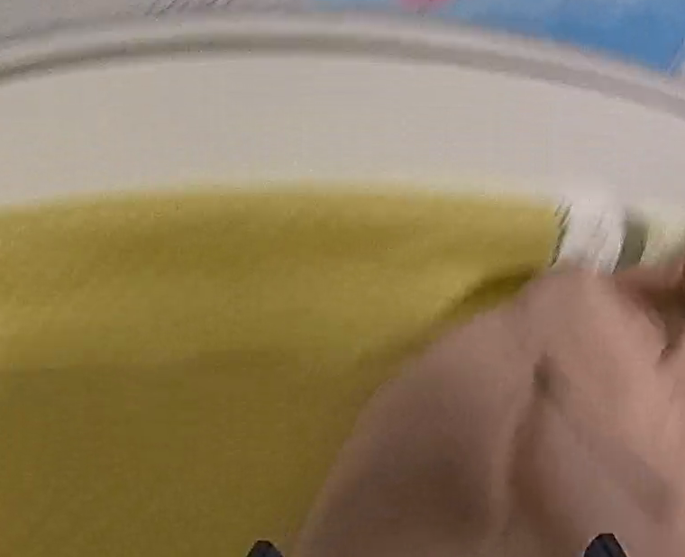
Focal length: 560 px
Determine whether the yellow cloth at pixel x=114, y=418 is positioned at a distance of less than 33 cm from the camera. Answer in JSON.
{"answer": true}
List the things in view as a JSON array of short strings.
["yellow cloth-like material", "hand", "pale curved band or rim", "small white object by the hand", "blue and pink area in the background", "two dark gripper tips"]
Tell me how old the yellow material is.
The photo can't show how old the yellow material is.
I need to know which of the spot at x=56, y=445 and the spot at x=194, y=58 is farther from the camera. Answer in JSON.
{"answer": "spot at x=194, y=58"}
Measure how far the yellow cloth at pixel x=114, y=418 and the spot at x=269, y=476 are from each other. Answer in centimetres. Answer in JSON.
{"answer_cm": 7.7}
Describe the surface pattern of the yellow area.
It is mostly plain, with soft lighter and darker bands and no clear printed pattern.
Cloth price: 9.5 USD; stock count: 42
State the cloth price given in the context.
9.5 USD
